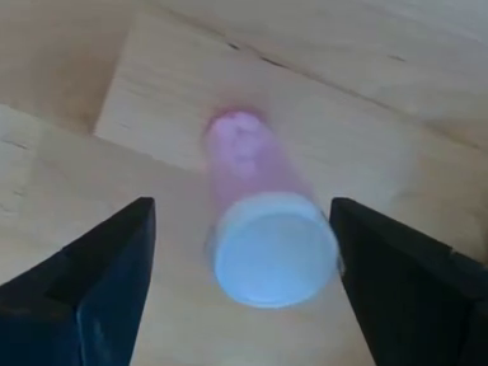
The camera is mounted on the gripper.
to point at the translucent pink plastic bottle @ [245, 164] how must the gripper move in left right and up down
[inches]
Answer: Lining up the fingers on the translucent pink plastic bottle @ [245, 164] means moving them 0.1 in left and 0.5 in up.
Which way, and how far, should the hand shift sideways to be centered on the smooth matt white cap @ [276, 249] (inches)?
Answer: The TCP must translate sideways to align with the smooth matt white cap @ [276, 249], by 0.1 in right.
